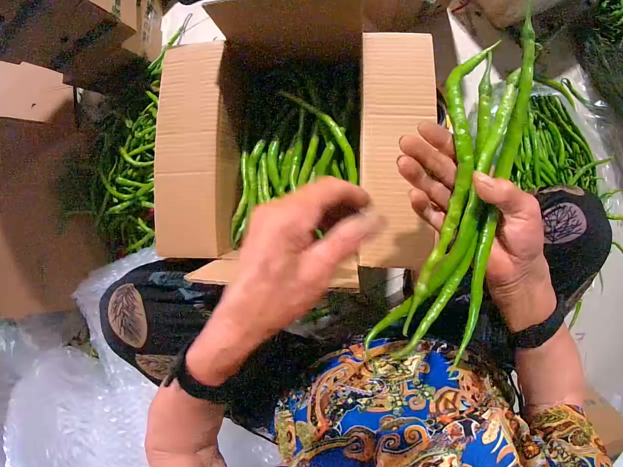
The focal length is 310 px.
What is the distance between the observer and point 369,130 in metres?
0.33

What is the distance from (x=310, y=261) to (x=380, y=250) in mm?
171

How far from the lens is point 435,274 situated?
0.23 m

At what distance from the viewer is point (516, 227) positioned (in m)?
0.20

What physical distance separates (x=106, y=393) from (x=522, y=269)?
2.728 feet

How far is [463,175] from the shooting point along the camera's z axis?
0.696ft

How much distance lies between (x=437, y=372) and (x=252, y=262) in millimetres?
269

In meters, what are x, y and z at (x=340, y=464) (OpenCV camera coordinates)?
(0.023, 0.211, 0.220)

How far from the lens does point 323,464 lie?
0.744 feet

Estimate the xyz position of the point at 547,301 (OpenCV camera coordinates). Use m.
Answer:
(0.222, 0.066, 0.222)

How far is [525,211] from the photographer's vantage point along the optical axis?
0.19 m

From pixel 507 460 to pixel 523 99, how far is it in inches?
11.77

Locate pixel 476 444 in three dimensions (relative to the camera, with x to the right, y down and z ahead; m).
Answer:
(0.142, 0.188, 0.193)

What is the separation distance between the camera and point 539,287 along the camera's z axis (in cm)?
22.2

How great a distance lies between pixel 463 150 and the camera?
20.9 centimetres

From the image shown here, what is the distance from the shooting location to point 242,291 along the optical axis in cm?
19.1
